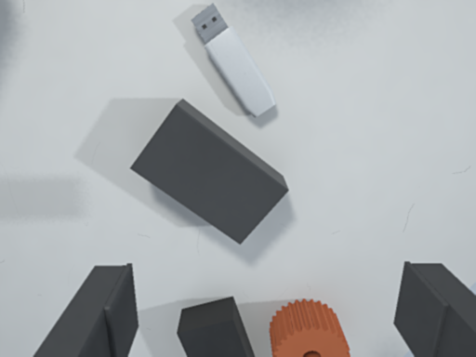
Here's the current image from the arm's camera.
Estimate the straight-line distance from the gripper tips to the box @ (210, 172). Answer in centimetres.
6.9cm

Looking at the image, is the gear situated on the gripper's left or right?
Right

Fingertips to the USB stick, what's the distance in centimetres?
10.2cm

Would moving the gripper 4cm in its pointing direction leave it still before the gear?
Yes

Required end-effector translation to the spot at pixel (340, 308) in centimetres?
Right by 5.5cm / down by 7.6cm / forward by 8.7cm

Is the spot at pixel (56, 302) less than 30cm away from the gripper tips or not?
Yes

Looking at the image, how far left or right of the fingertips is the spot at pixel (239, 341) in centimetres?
Left by 0.7cm

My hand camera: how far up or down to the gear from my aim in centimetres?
Down by 7.2cm

